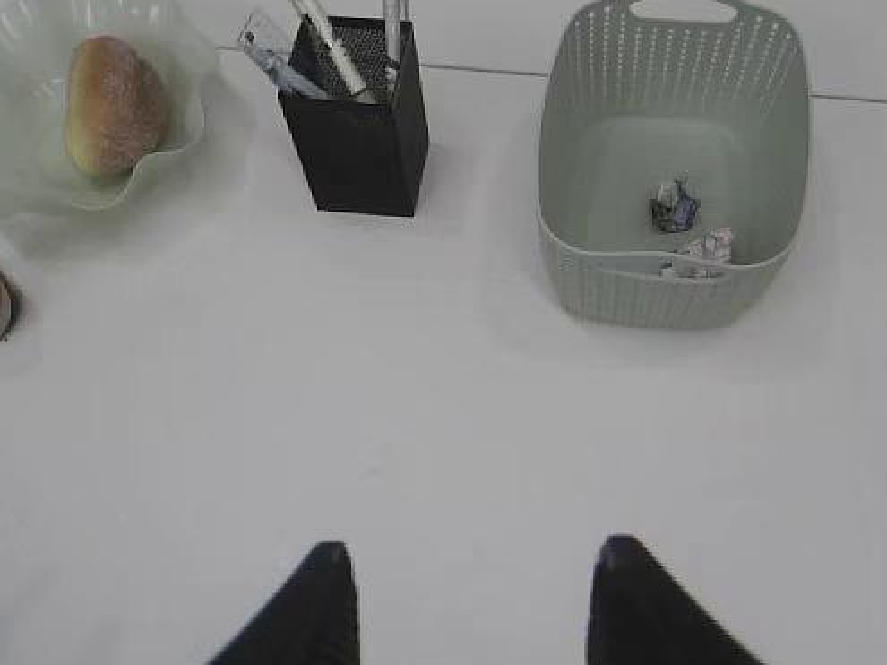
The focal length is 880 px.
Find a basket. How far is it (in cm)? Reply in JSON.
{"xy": [654, 101], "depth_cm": 63.3}
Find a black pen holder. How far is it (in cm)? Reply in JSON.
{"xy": [362, 153], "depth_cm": 56.9}
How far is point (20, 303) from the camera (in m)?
0.613
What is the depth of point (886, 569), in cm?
48.8
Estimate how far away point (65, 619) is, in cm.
51.0
